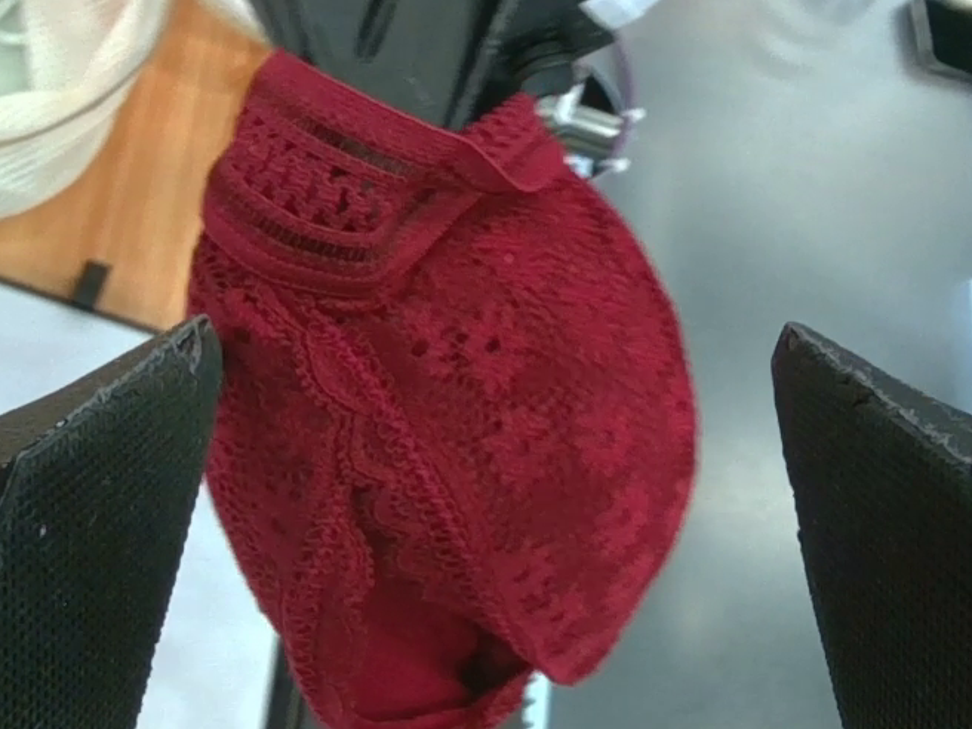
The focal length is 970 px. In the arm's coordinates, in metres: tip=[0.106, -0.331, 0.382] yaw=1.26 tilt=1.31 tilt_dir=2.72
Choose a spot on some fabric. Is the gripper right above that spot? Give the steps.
Fabric: at (457, 448)
Spot straight below the gripper: (456, 371)
Error right in the picture ≈ 0.004 m
Error up in the picture ≈ -0.011 m
Picture right, in the arm's axes = (cos(yaw), sin(yaw)) = (cos(1.26), sin(1.26)) = (0.306, 0.952)
Picture up, in the arm's axes = (-sin(yaw), cos(yaw)) = (-0.952, 0.306)
Move = error right · picture right + error up · picture up = 0.004 · (0.306, 0.952) + (-0.011) · (-0.952, 0.306) = (0.012, 0.000) m
Goal = tip + move = (0.106, -0.331) + (0.012, 0.000) = (0.118, -0.331) m
Distance to move = √(0.012² + 0.000²) = 0.012 m
Lined up (within 0.02 m)? 0.012 < 0.02, so yes
